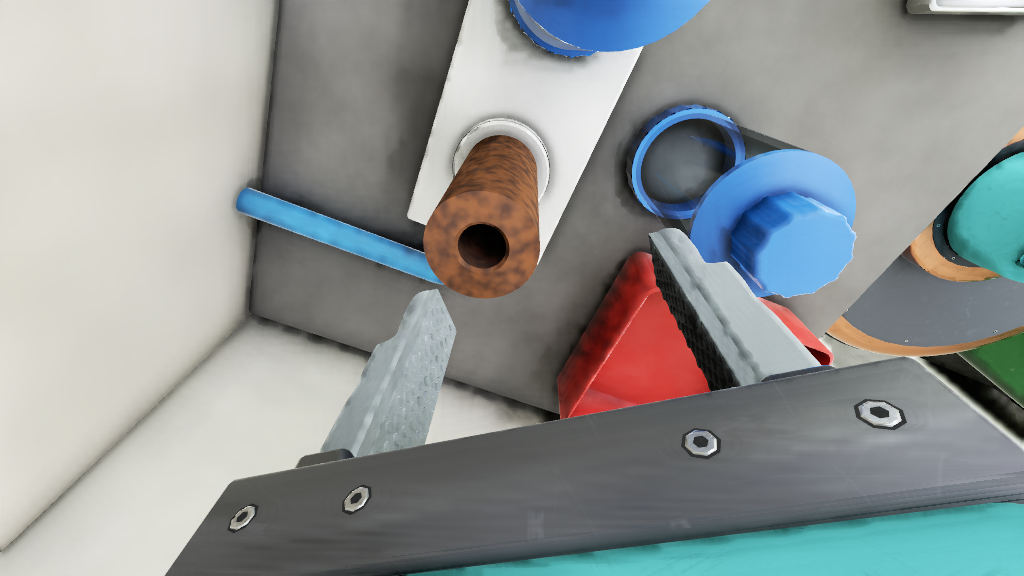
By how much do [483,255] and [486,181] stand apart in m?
0.04

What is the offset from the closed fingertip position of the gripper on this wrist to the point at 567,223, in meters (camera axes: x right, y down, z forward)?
(0.036, -0.055, 0.212)

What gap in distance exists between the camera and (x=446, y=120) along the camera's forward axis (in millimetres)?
289

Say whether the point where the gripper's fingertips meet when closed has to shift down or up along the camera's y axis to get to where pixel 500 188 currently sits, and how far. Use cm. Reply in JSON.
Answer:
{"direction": "up", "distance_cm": 4.0}

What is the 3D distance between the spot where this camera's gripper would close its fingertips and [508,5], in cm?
19.9

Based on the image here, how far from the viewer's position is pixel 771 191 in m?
0.19

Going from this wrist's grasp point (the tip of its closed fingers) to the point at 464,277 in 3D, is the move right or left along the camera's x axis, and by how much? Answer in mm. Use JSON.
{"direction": "left", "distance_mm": 33}

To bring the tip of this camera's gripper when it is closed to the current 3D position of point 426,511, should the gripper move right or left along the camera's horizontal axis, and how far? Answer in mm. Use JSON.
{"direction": "left", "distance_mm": 24}

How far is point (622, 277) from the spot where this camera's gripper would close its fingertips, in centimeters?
23.2

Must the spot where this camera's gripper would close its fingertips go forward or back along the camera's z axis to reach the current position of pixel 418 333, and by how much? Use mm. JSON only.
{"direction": "back", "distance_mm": 22}

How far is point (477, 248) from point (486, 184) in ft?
0.12

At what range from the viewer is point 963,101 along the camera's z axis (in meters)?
0.31

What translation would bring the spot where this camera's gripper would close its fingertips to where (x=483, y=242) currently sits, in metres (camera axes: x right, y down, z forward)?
(-0.026, -0.022, 0.059)

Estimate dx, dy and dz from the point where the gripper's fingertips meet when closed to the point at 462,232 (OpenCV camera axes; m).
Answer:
(-0.035, -0.025, 0.042)

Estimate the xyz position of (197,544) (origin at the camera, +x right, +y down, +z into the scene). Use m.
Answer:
(-0.049, 0.040, 0.066)

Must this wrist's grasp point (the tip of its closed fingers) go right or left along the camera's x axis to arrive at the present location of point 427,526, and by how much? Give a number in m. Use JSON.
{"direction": "left", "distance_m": 0.023}

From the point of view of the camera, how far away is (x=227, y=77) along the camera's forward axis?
0.898 feet

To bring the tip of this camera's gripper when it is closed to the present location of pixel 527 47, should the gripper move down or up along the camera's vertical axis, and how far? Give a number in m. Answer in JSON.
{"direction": "up", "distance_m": 0.150}

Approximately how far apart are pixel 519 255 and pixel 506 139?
0.381 ft

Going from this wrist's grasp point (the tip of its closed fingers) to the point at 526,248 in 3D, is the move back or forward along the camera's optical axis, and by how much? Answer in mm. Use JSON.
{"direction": "forward", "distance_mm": 28}
